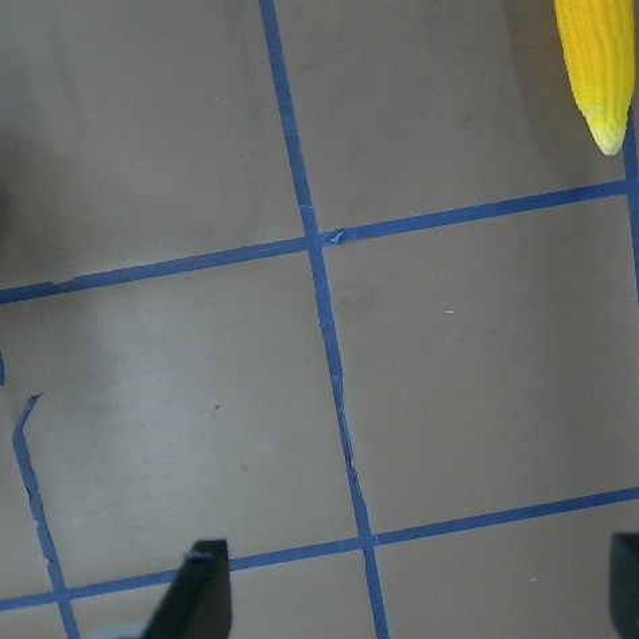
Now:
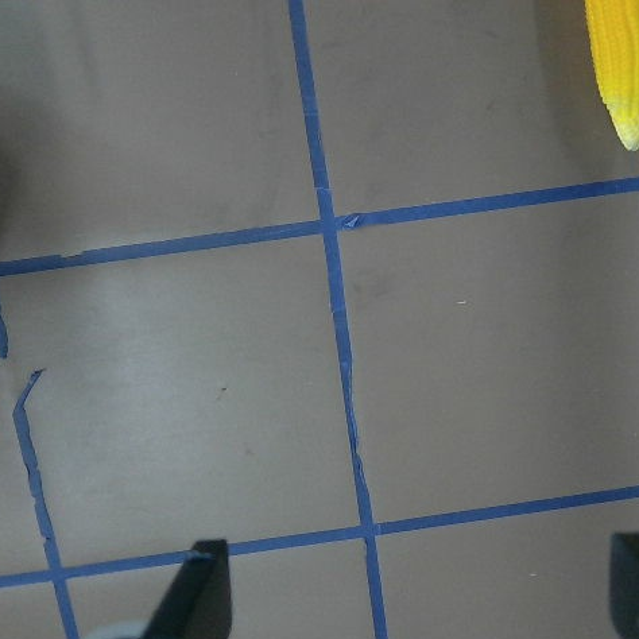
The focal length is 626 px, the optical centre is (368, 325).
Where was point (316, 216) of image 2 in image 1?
[300, 233]
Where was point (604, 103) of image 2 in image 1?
[580, 110]
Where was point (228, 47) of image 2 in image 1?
[207, 73]
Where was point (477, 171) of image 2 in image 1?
[458, 182]
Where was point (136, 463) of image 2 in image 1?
[135, 483]
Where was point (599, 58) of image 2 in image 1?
[572, 66]
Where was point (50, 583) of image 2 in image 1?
[55, 604]
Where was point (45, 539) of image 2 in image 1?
[48, 562]
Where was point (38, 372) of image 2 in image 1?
[35, 398]
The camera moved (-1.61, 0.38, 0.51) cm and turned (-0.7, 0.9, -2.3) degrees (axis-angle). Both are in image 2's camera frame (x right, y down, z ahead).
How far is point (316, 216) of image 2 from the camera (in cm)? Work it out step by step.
Match in image 1: (300, 233)
Lens distortion: small
With the camera's turn undone = (300, 233) rotated by (0.7, -0.9, 2.3) degrees = (294, 222)
Disparity in x = 294 - 316 = -22 px
Pixels from centre = 294 - 368 = -74 px
Depth = (focal length * move right - pixels from centre * move ahead) / disparity = (626 * (-1.61) - (-74) * 0.51) / (-22) = (-1007.86 - (-37.74)) / (-22) = -970.12 / (-22) = 44.1 cm
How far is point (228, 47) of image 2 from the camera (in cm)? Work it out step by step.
Match in image 1: (207, 73)
Lens distortion: small
With the camera's turn undone = (207, 73) rotated by (0.7, -0.9, 2.3) degrees = (206, 56)
Disparity in x = 206 - 228 = -22 px
Pixels from centre = 206 - 368 = -162 px
Depth = (focal length * move right - pixels from centre * move ahead) / disparity = (626 * (-1.61) - (-162) * 0.51) / (-22) = (-1007.86 - (-82.62)) / (-22) = -925.24 / (-22) = 42.1 cm
